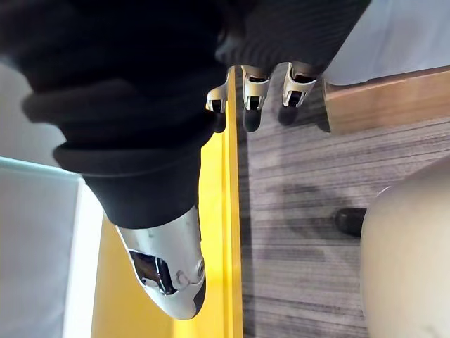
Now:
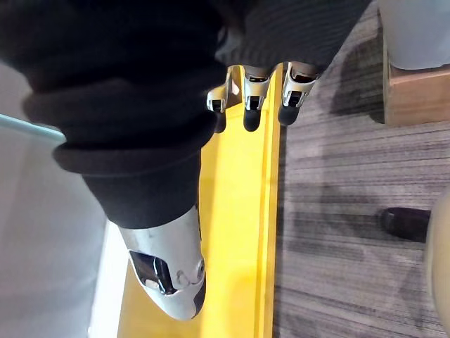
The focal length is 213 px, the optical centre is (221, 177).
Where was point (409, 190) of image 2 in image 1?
[357, 191]
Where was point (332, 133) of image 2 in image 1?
[288, 143]
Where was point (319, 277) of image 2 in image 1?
[287, 281]
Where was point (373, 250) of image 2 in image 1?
[332, 250]
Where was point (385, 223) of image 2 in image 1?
[339, 224]
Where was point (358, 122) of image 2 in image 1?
[308, 132]
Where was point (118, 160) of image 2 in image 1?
on the gripper
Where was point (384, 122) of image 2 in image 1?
[330, 131]
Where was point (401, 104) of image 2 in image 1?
[340, 115]
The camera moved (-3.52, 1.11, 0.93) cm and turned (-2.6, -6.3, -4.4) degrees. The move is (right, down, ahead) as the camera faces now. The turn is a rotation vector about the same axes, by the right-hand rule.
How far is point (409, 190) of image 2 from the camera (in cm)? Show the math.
Match in image 1: (357, 191)
Lens distortion: small
Corrected for the turn = (357, 191) rotated by (2.6, 6.3, 4.4) degrees = (391, 194)
Shift in x = 391 - 409 = -18 px
Pixels from centre = 391 - 221 = 170 px
Depth = (focal length * move right - pixels from centre * move ahead) / shift = (213 * (-3.52) - 170 * 0.93) / (-18) = (-749.76 - 158.1) / (-18) = -907.86 / (-18) = 50.4 cm
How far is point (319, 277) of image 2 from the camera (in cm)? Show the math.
Match in image 1: (287, 281)
Lens distortion: small
Corrected for the turn = (287, 281) rotated by (2.6, 6.3, 4.4) degrees = (304, 279)
Shift in x = 304 - 319 = -15 px
Pixels from centre = 304 - 221 = 83 px
Depth = (focal length * move right - pixels from centre * move ahead) / shift = (213 * (-3.52) - 83 * 0.93) / (-15) = (-749.76 - 77.19) / (-15) = -826.95 / (-15) = 55.1 cm
